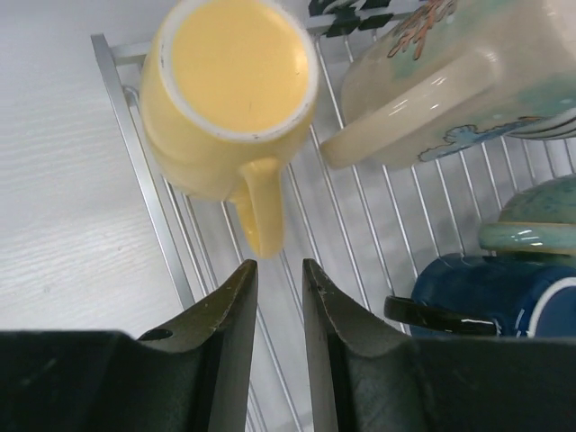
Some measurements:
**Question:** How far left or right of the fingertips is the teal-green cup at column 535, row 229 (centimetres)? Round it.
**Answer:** 16 centimetres right

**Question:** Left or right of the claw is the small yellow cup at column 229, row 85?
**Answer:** Left

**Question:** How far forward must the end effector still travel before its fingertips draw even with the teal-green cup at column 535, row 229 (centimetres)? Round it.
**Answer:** 5 centimetres

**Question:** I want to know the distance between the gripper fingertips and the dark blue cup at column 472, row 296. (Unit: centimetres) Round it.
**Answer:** 13 centimetres

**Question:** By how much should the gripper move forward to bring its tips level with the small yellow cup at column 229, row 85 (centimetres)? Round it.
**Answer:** 3 centimetres

